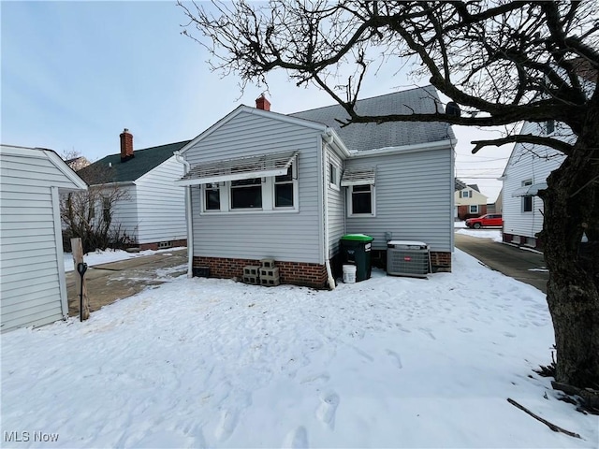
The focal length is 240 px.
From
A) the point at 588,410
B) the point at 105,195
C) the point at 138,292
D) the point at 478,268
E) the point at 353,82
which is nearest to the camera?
the point at 588,410

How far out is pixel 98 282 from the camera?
7246mm

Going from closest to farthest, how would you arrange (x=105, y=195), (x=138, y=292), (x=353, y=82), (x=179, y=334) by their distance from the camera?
(x=353, y=82) → (x=179, y=334) → (x=138, y=292) → (x=105, y=195)

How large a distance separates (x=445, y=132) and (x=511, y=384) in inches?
289

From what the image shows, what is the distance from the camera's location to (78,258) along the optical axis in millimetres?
4855

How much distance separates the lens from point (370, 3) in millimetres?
2963

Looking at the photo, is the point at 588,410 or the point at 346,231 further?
the point at 346,231

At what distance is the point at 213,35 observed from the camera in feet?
11.0

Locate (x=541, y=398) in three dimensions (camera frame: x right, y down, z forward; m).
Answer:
(2.13, 1.53, 2.09)

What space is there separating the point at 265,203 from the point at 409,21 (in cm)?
478

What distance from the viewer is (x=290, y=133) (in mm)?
6277

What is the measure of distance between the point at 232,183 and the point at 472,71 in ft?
19.1

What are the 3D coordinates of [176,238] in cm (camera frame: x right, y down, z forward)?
(-772, 91, 1490)

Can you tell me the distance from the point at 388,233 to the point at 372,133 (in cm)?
404

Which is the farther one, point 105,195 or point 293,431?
point 105,195

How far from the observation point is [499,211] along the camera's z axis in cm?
3894

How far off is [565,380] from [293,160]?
5.64 meters

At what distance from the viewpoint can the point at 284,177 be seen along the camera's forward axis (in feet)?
21.2

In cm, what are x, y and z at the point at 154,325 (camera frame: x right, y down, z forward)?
(-263, 183, 432)

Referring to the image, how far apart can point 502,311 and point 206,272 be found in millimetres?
7370

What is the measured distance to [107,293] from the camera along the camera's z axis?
6.21m

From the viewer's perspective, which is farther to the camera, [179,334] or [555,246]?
[179,334]

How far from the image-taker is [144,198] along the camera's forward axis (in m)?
13.1
